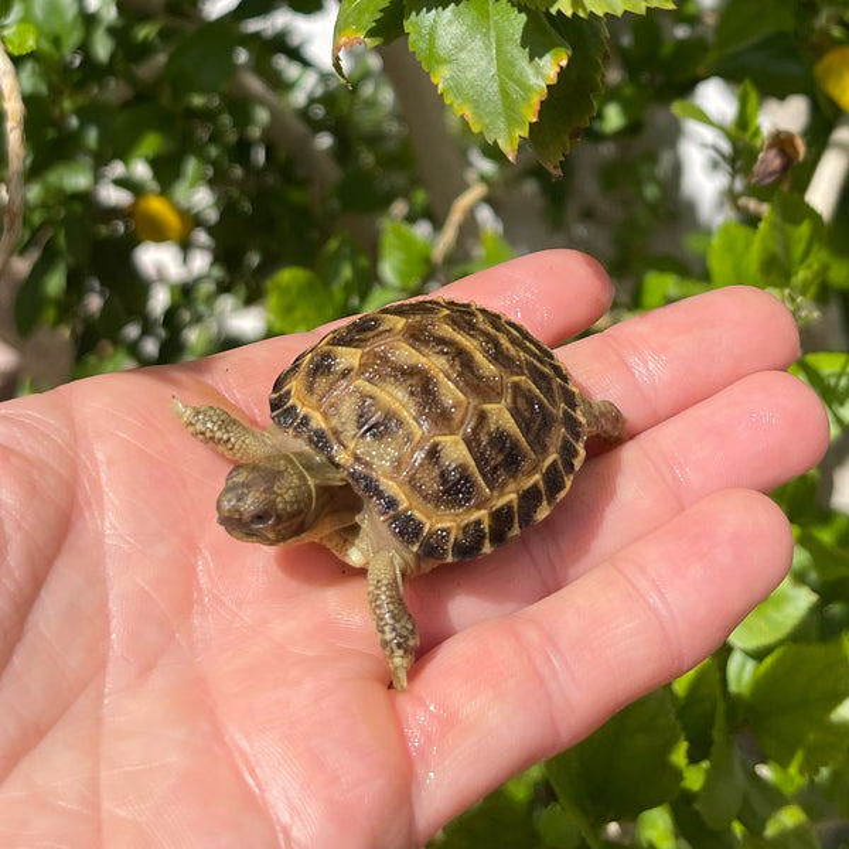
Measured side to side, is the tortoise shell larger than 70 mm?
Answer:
no
